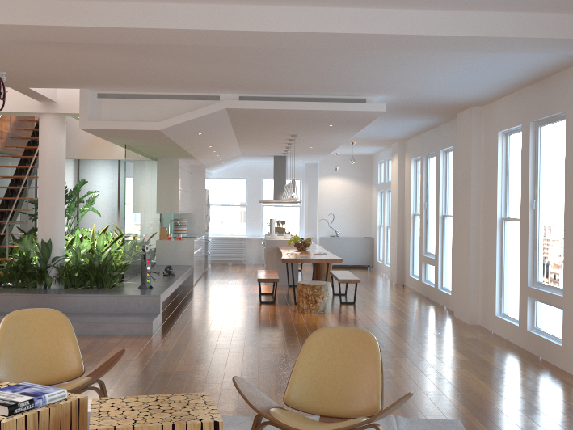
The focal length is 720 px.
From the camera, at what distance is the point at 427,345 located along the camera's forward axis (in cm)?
750

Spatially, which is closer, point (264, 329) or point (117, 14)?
point (117, 14)

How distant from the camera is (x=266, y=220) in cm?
1805

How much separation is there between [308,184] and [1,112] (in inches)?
384

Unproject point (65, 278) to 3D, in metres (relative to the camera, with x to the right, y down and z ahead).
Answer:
(-2.77, 0.80, 9.03)

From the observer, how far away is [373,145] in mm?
14621

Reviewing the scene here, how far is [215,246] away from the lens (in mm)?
17802

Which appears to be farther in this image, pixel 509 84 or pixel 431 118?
pixel 431 118

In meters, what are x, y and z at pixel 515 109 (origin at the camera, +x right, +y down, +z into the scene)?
(2.47, -1.14, 7.71)

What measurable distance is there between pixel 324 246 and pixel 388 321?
8.00 m

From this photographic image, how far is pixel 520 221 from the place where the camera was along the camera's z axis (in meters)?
7.74

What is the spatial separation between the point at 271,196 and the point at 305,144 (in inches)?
228

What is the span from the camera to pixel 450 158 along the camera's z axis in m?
10.8

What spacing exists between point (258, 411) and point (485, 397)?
2559mm

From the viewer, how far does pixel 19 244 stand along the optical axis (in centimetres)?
917

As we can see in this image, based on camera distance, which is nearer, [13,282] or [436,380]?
[436,380]

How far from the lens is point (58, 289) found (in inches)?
350

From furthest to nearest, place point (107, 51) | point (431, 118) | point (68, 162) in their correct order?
point (68, 162)
point (431, 118)
point (107, 51)

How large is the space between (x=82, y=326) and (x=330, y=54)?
4115 mm

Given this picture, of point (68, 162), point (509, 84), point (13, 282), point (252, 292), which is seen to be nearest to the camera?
point (509, 84)

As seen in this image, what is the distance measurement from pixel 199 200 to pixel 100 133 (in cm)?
687

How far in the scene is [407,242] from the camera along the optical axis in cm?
1322

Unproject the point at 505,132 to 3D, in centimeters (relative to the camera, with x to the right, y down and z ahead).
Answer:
(250, -95, 817)
